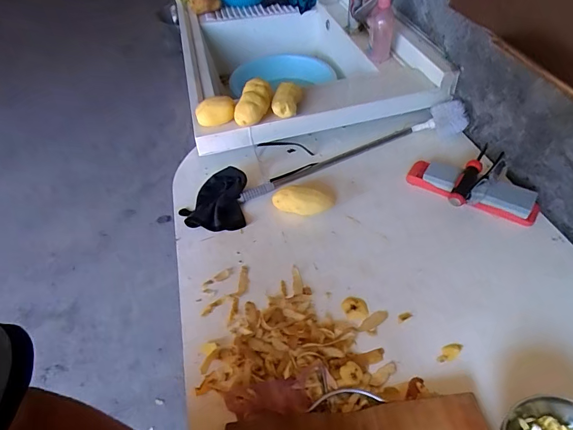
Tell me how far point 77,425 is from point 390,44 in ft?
3.475

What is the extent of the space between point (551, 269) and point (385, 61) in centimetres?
66.3

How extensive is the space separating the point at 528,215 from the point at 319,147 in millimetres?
472

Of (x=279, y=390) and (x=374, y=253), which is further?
(x=374, y=253)

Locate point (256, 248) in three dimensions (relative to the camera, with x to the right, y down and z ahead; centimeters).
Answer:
(-5.9, 6.6, 71.5)

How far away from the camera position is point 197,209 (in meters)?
0.753

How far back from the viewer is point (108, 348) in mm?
1455

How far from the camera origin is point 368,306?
61.4cm

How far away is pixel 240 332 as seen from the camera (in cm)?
59.4

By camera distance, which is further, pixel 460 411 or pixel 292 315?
pixel 292 315

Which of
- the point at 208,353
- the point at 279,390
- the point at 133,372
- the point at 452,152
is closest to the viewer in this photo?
the point at 279,390

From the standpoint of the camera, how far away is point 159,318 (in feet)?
4.993

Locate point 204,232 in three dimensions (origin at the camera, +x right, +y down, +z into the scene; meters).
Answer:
(-0.166, 0.035, 0.742)

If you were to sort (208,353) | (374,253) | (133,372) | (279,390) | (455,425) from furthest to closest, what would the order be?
(133,372) → (374,253) → (208,353) → (279,390) → (455,425)

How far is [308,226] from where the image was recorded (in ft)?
2.393

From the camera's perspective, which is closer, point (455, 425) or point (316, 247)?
point (455, 425)

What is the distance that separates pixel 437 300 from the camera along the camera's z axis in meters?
0.609

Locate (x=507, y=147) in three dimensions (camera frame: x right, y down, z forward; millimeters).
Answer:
(455, -139, 757)

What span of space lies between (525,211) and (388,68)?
1.771 feet

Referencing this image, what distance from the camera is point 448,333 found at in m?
0.567

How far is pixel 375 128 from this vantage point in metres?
0.924

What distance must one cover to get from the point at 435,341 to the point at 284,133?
21.37 inches

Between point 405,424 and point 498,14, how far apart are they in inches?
19.08
